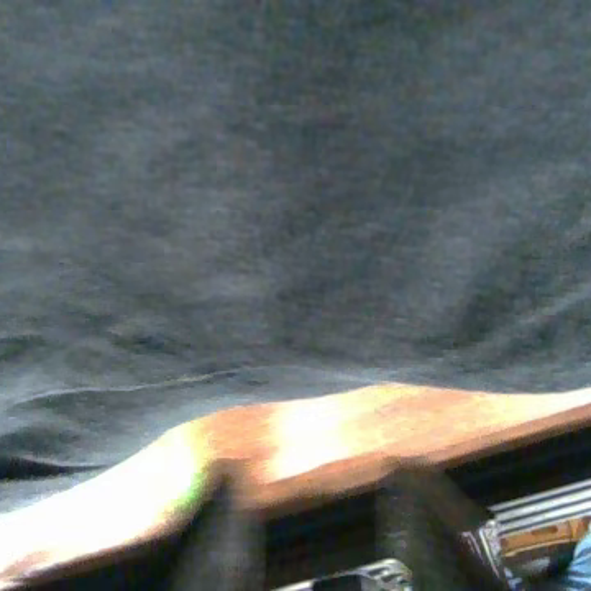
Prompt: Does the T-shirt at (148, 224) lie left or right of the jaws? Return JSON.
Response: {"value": "left"}

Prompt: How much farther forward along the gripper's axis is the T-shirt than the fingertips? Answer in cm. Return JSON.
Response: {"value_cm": 1.4}

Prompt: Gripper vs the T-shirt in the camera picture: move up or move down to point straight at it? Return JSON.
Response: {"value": "up"}

